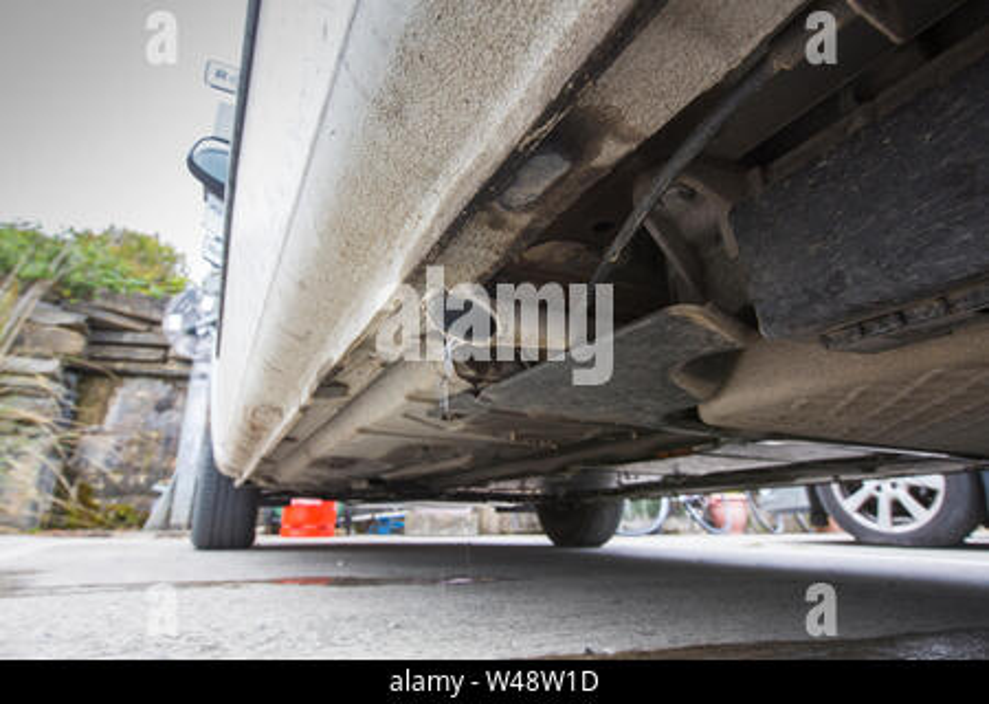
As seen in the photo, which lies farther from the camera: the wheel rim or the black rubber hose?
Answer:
the wheel rim
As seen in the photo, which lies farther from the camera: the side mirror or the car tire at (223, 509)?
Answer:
the car tire
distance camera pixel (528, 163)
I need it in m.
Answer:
0.789 metres
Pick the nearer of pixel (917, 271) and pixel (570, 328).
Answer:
pixel (917, 271)
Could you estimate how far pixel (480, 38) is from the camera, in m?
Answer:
0.741 metres
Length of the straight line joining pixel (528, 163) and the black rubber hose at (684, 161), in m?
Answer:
0.188 metres
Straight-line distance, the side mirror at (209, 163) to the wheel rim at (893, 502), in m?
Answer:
3.094 metres
